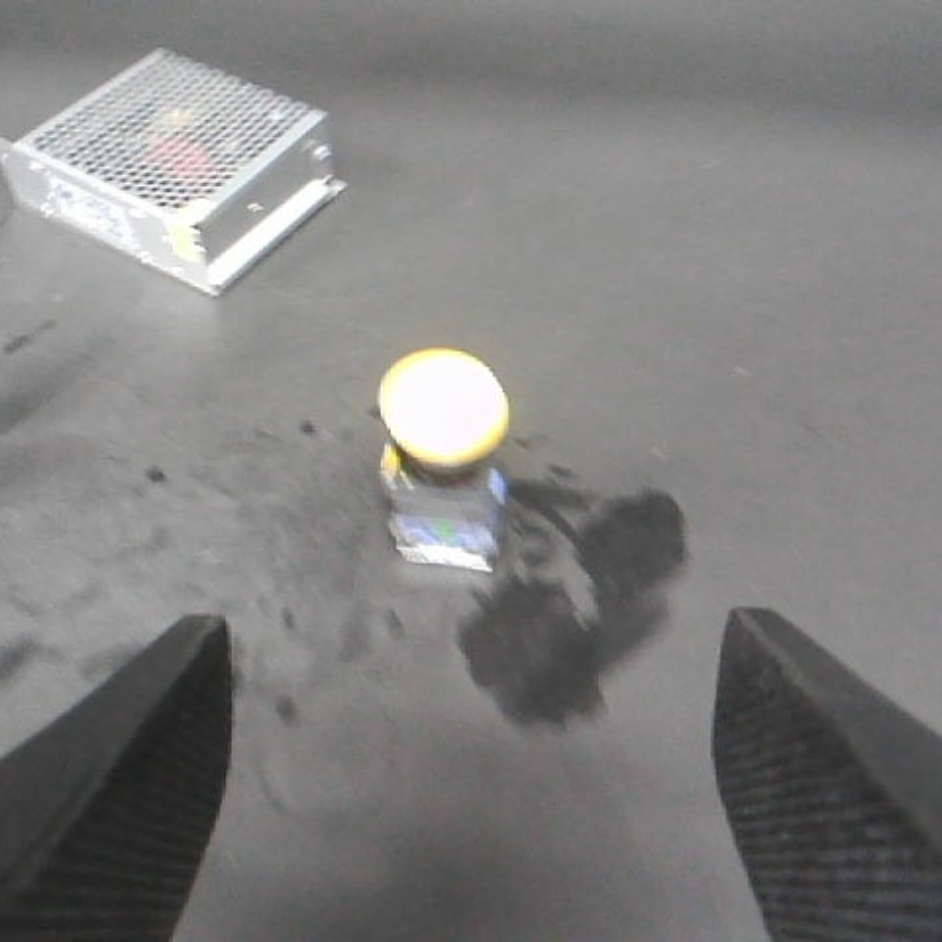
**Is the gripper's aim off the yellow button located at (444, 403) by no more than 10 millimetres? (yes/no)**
No.

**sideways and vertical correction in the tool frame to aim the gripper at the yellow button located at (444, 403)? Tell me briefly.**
Move 0.8 centimetres left and 2.8 centimetres down.

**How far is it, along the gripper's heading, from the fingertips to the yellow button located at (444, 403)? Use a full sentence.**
To be level with the yellow button located at (444, 403), the gripper must still advance 18.9 centimetres.

